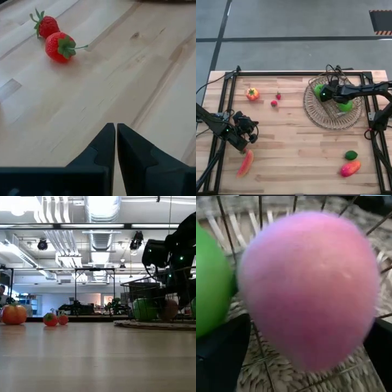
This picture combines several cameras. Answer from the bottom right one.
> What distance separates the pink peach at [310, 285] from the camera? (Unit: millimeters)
64 millimeters
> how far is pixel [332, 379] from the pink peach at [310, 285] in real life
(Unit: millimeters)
101 millimeters
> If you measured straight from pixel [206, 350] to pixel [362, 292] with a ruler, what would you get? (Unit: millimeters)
62 millimeters
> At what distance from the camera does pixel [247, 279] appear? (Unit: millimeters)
74 millimeters
